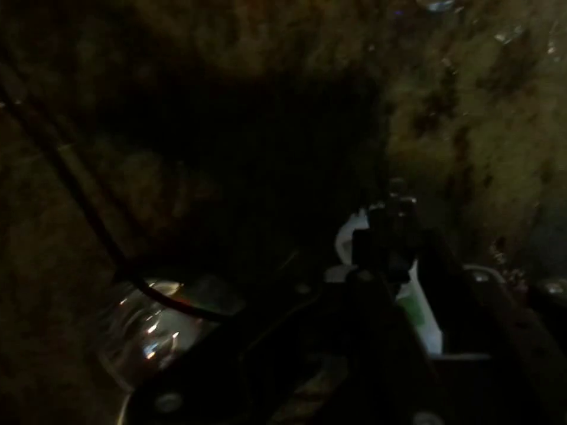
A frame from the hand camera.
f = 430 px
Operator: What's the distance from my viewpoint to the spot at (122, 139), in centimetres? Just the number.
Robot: 31.7
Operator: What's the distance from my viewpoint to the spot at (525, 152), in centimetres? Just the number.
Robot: 23.8
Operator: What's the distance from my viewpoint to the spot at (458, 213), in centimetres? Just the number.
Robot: 26.4
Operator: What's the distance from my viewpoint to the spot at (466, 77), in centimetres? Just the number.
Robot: 23.2
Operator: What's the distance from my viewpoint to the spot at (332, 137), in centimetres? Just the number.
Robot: 26.9
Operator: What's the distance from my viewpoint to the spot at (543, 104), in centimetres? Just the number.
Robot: 22.6
